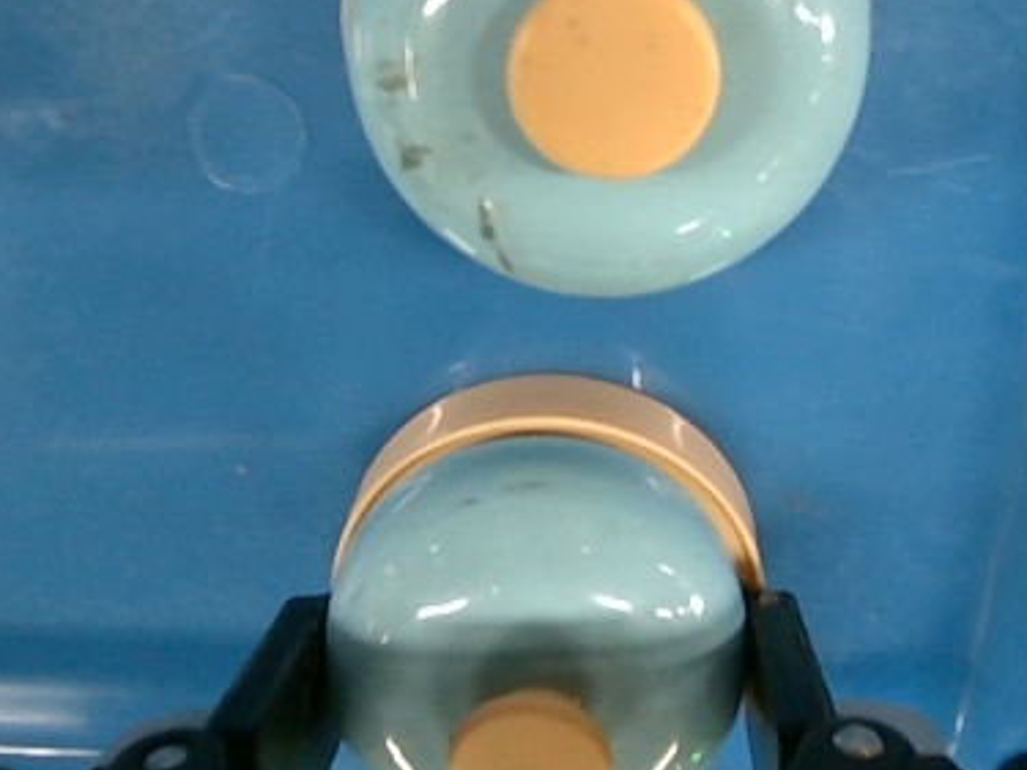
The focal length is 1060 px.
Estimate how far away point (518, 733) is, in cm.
12.2
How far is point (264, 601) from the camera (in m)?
0.168
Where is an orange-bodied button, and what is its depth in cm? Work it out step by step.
Pixel: (612, 72)
Endpoints: (508, 73), (718, 73)
Apparent size = 718 - 508 = 210 px
Actual size ~ 2.0 cm
Depth = focal length * actual size / apparent size = 1060 * 2.0 / 210 = 10.1 cm
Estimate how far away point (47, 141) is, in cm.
14.4
